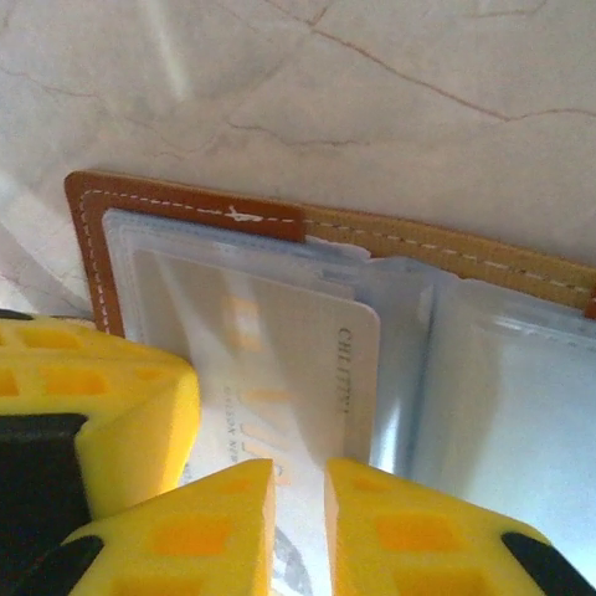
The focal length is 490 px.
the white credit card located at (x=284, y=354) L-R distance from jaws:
left 0.003 m
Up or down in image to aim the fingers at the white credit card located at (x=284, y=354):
up
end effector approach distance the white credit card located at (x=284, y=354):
0.007 m
